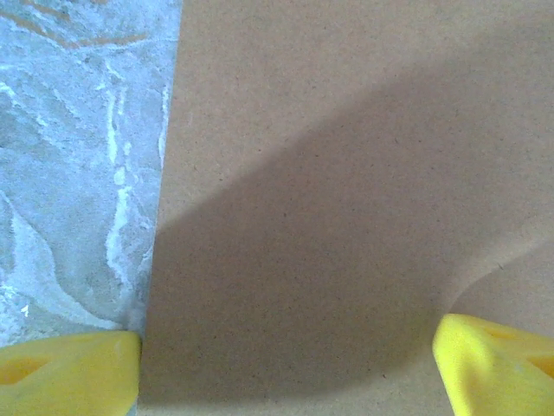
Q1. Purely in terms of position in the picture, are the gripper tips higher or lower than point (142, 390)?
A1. Higher.

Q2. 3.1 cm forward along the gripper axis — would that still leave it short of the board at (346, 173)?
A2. No.

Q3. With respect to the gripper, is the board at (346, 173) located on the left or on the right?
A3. right

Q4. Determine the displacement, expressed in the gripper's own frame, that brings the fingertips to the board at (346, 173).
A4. 1.5 cm to the right; 4.3 cm up; 1.3 cm forward.

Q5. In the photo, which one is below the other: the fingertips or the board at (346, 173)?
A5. The fingertips.

